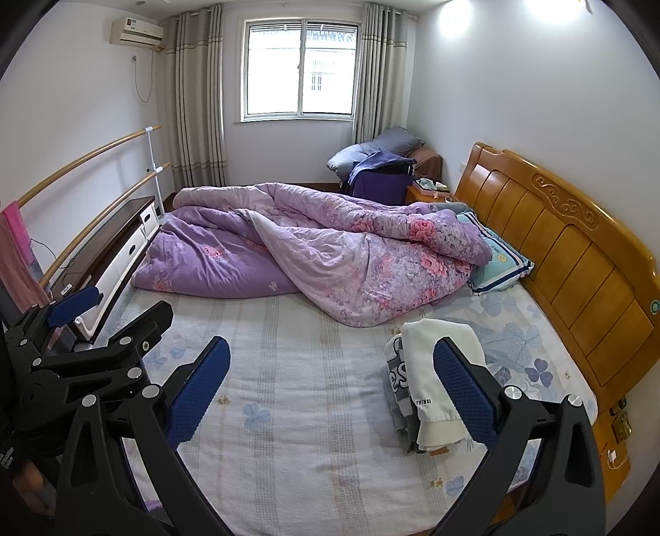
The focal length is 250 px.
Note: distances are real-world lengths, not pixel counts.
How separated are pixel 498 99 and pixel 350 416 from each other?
79.56 inches

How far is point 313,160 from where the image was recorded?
2974 mm

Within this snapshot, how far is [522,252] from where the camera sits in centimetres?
108.5

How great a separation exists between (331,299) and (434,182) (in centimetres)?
183.4

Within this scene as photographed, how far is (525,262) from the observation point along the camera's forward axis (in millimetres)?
1037

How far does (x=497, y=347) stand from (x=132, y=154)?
3330 millimetres

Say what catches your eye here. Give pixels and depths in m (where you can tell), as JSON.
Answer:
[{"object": "pale flowered bed sheet", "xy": [297, 396], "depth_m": 0.668}, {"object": "headboard", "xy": [578, 264]}, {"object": "big purple quilt", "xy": [330, 252], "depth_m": 1.015}]

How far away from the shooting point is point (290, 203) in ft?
4.483

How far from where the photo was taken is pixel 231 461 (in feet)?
1.588

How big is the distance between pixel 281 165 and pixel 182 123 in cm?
142.6

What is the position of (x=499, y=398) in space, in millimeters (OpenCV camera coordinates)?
(69, 54, 76)

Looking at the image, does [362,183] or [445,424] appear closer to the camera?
[445,424]

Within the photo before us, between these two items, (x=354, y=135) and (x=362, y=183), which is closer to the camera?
(x=362, y=183)

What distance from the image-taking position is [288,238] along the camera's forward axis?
1.012m

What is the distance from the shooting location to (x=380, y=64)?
2.229 metres

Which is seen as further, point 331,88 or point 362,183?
point 331,88

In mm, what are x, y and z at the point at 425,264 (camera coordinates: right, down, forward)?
(378, -8, 954)

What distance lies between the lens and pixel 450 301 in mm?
1009
